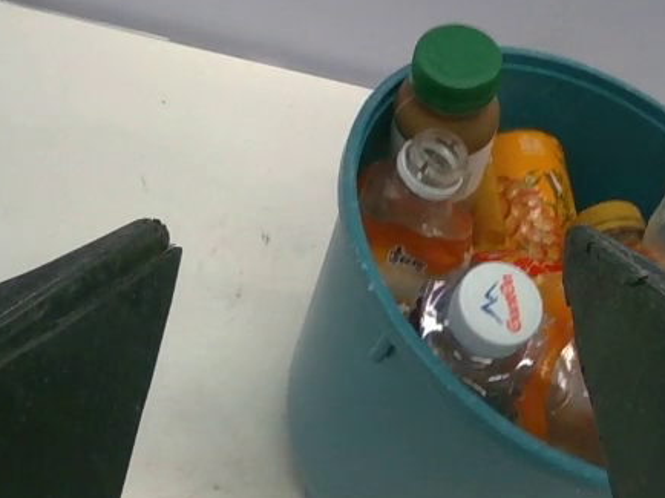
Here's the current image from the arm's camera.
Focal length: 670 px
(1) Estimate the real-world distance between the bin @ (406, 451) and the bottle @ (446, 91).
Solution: 15.1 cm.
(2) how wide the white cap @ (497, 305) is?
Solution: 3.5 cm.
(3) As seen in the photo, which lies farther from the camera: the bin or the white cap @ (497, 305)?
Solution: The bin.
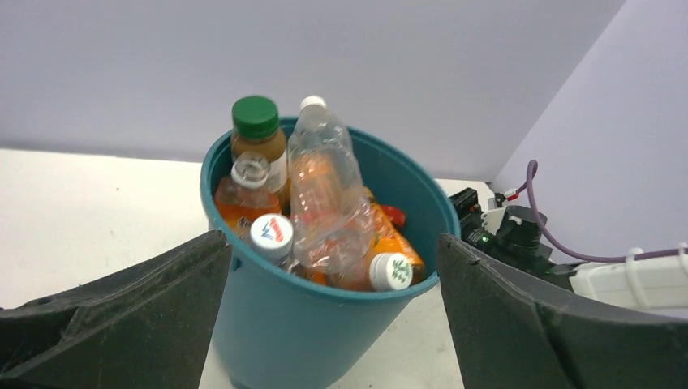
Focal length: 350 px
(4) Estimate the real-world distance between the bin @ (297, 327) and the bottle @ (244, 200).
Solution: 11.7 cm.
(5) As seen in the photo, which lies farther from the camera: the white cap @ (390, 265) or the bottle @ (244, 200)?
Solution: The bottle.
